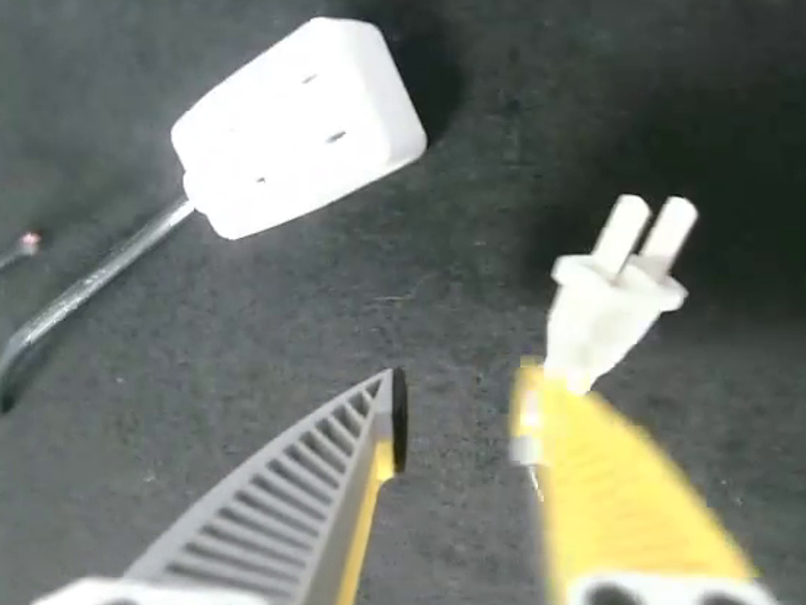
To tow the socket over to the white two-prong plug, which way should the robot drag it, right or left? Right
Interpolating halfway from the white two-prong plug toward the socket, is the new point to the left or right of where you started? Left
In a top-to-bottom list of what's in the photo, would the socket be placed after the white two-prong plug? No
